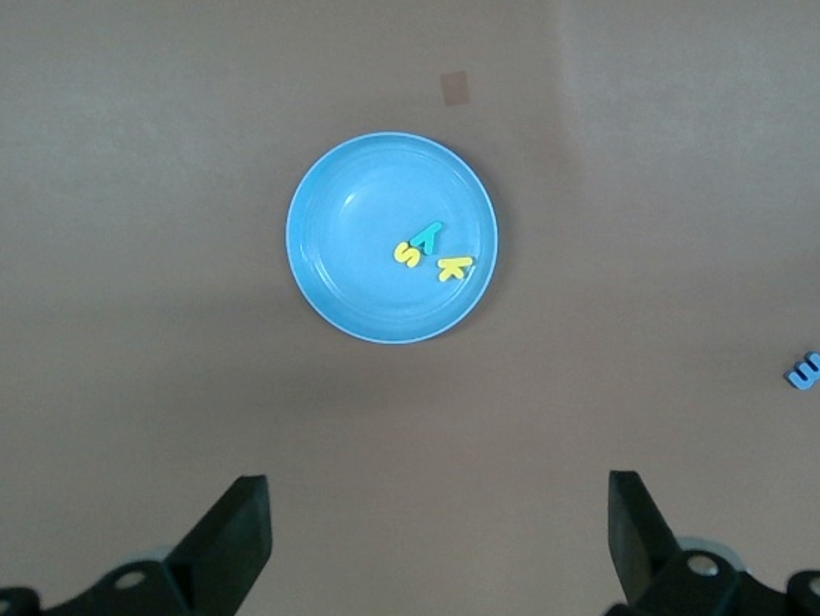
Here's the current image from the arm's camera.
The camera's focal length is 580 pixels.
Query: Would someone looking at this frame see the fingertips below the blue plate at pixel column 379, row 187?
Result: Yes.
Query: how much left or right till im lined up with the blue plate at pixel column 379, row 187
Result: Left 8.4 cm.
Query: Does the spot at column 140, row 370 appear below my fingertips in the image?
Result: No.
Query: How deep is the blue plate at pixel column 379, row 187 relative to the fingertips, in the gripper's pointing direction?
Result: About 39.1 cm.
